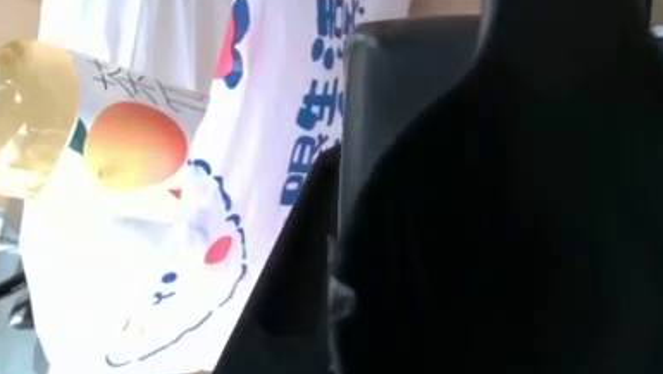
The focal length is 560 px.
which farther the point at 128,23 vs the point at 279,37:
the point at 128,23
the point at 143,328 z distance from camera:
0.227 m
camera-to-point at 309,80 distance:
0.233 m
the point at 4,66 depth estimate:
0.246 m
